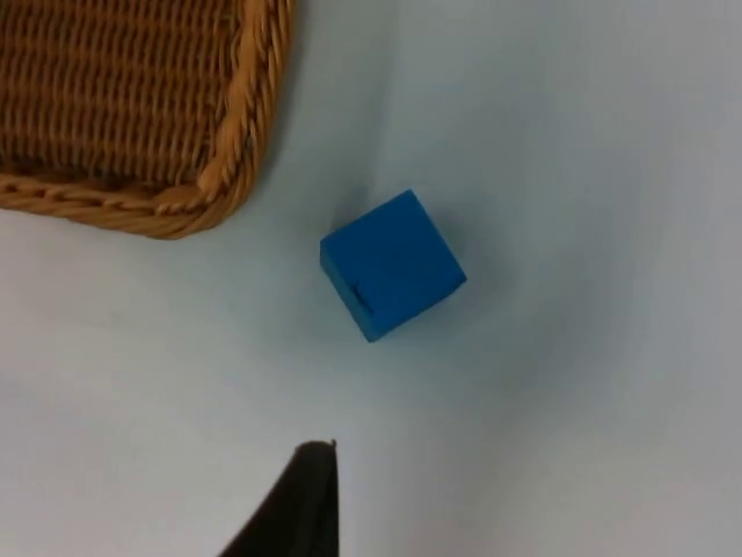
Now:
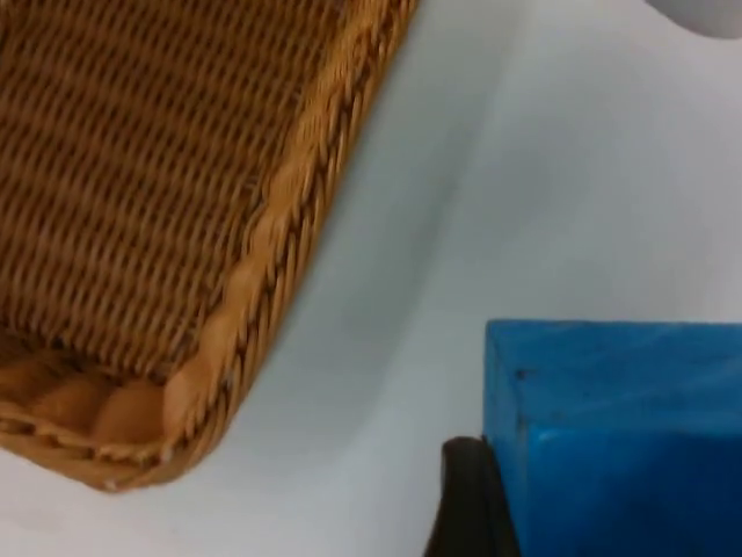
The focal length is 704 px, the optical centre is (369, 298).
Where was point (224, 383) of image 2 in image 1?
[245, 141]
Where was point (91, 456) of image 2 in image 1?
[152, 213]
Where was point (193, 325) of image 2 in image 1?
[206, 137]
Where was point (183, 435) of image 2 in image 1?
[222, 185]
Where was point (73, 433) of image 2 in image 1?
[135, 199]
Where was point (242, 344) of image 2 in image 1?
[252, 109]
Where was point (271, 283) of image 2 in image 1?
[264, 59]
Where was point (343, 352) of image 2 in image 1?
[337, 142]
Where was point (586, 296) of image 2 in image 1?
[531, 58]
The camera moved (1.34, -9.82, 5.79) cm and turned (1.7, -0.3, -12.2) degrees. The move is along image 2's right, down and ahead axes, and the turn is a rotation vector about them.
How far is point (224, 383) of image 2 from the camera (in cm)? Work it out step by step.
In image 1: (245, 141)
Lens distortion: small
Without the rotation = (245, 141) rotated by (-1.7, 0.3, 12.2) degrees = (283, 141)
Parallax in y = 141 - 383 = -242 px
Pixels from centre = 141 - 298 = -157 px
Depth = (focal length · move down - pixels from centre · move ahead) / parallax = (704 · (-9.82) - (-157) · 5.79) / (-242) = (-6913.28 - (-909.03)) / (-242) = -6004.25 / (-242) = 24.8 cm
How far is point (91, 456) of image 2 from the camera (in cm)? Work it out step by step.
In image 1: (152, 213)
Lens distortion: small
Without the rotation = (152, 213) rotated by (-1.7, 0.3, 12.2) degrees = (177, 191)
Parallax in y = 191 - 456 = -265 px
Pixels from centre = 191 - 298 = -107 px
Depth = (focal length · move down - pixels from centre · move ahead) / parallax = (704 · (-9.82) - (-107) · 5.79) / (-265) = (-6913.28 - (-619.53)) / (-265) = -6293.75 / (-265) = 23.8 cm
